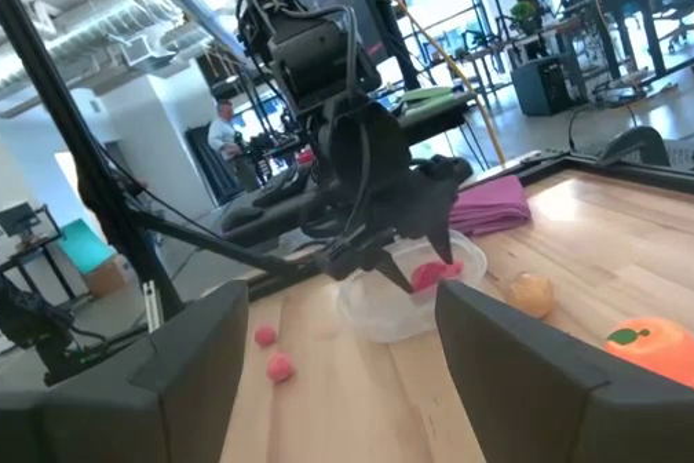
The orange toy fruit at pixel (650, 341) is on the left or the right of the end effector? Right!
Along the gripper's axis, how far is the orange toy fruit at pixel (650, 341) ahead of the jaws? Roughly 5.6 inches ahead of the tips.
In the wrist camera, up or down from the end effector centerline, how far is the orange toy fruit at pixel (650, 341)? Target offset 4.6 inches down.
